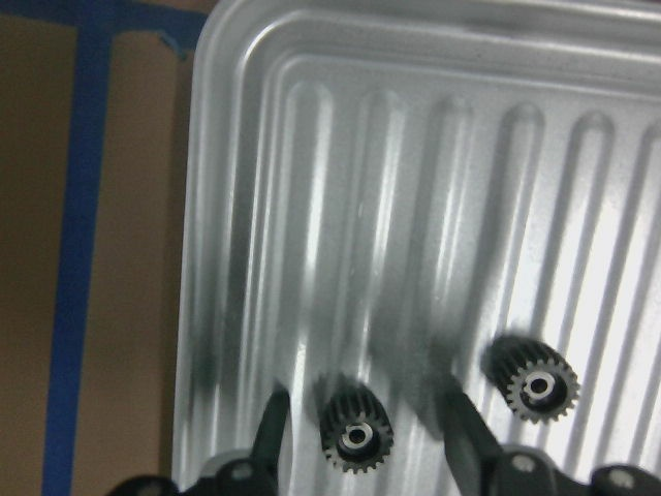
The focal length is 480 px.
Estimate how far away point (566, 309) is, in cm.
14.6
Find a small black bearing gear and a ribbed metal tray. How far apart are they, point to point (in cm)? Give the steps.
Small black bearing gear: at (354, 428), depth ≈ 14.4 cm
Ribbed metal tray: at (426, 176), depth ≈ 13.8 cm
Gap across the image ≈ 7.8 cm
Depth gap = 14.4 - 13.8 = 0.6 cm
Distance = √(gap across the image² + depth gap²) = √(7.8² + 0.6²) = 7.8 cm
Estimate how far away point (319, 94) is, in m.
0.133
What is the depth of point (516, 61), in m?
0.132
